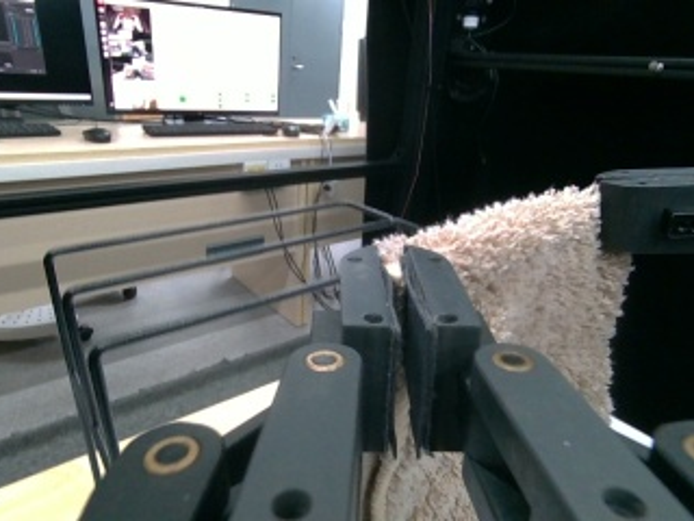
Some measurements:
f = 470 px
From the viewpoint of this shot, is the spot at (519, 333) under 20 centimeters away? Yes.
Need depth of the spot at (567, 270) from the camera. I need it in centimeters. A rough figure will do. 17 centimeters from the camera.
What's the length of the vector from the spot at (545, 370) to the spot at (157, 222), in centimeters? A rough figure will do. 145 centimeters or so.
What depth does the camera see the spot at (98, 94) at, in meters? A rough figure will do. The depth is 1.50 meters.
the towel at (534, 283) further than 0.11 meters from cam Yes.
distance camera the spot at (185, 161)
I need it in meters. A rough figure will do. That's 1.33 meters.
